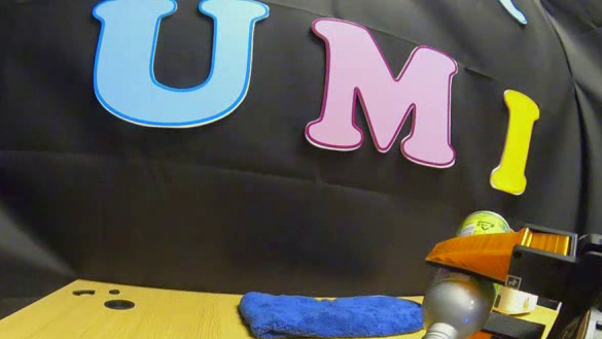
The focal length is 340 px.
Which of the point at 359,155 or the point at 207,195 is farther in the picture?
the point at 359,155

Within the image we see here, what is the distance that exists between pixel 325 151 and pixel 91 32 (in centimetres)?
52.2

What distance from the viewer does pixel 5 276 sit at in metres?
0.417

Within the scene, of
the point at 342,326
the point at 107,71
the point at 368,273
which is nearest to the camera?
the point at 342,326

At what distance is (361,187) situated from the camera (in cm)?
65.2

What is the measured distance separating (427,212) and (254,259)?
0.398 metres

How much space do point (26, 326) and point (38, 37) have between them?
60.4 centimetres

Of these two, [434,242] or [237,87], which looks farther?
[434,242]

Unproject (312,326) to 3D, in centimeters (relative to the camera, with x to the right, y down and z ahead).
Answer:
(2.8, 25.2, 43.0)

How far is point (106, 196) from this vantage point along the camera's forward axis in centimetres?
51.7

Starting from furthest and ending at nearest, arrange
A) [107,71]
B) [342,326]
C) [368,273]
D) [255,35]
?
1. [368,273]
2. [255,35]
3. [107,71]
4. [342,326]

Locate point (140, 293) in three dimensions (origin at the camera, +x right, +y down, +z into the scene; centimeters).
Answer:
(-29.6, 26.0, 52.1)

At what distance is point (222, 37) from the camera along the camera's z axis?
0.575 metres

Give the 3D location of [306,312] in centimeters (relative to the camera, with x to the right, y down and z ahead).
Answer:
(1.7, 24.4, 46.2)

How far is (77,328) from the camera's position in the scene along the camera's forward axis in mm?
300

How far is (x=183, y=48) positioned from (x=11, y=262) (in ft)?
1.912

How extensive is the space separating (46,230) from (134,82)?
0.362 m

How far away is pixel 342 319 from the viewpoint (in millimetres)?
463

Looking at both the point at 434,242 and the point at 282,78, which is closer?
the point at 282,78

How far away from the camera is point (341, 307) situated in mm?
513

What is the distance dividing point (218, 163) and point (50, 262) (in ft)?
1.332

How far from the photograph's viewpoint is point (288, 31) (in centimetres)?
62.0

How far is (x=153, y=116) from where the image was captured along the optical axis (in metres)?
0.531
